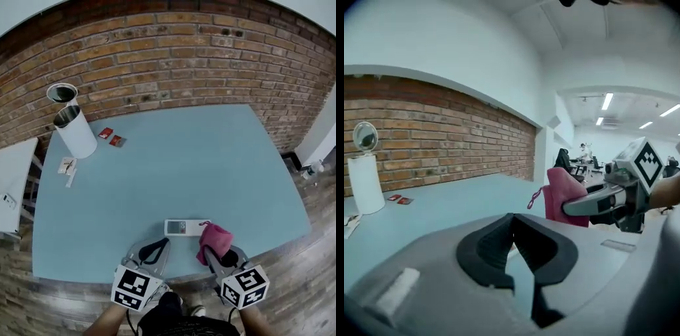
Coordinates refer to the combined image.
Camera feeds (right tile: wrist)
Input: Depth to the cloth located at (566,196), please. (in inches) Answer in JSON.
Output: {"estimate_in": 5.9}
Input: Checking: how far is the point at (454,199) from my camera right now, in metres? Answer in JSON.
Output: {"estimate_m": 0.422}
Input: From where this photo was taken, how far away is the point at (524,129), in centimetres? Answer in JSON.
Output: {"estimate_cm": 133.6}
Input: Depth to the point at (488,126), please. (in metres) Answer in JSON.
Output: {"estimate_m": 0.861}
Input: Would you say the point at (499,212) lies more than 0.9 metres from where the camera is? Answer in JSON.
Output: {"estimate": false}
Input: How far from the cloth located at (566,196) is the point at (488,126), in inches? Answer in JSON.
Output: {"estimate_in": 35.0}
